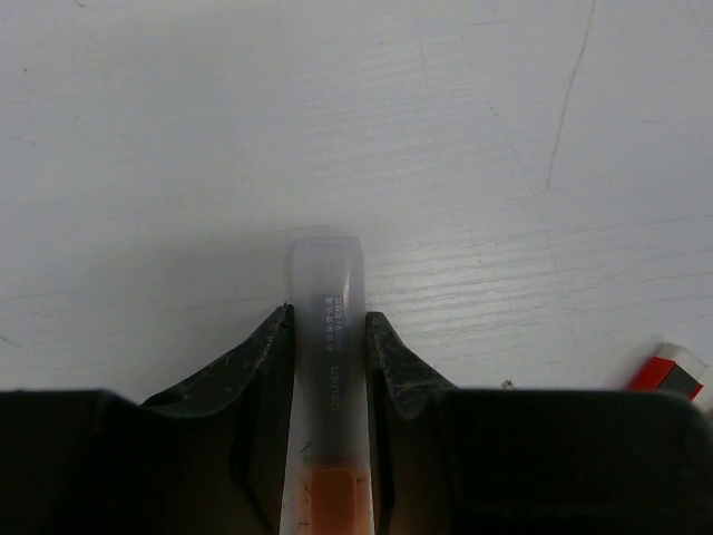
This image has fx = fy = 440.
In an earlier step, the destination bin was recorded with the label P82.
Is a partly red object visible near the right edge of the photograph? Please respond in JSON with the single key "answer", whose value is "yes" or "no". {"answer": "yes"}
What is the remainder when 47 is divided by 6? The remainder is 5.
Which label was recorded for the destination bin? The destination bin was recorded with the label P82.
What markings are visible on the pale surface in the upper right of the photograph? The pale surface bears thin, dark scratch-like lines.
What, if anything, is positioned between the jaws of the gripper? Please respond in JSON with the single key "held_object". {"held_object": "elongated translucent plastic object with an orange part"}
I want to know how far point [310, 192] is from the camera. about 6.0 in
